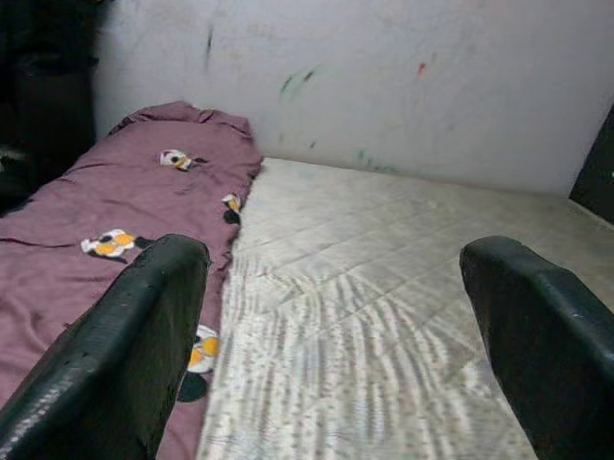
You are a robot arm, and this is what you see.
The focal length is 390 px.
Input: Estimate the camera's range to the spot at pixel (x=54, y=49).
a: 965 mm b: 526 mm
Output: a
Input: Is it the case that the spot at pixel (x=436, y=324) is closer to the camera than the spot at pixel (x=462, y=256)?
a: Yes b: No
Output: b
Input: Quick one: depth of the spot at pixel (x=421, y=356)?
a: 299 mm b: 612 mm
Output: b
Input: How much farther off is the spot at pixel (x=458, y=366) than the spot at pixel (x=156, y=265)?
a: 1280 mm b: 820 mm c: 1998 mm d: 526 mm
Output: d
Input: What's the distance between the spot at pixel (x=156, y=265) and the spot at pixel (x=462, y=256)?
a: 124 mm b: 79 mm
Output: b
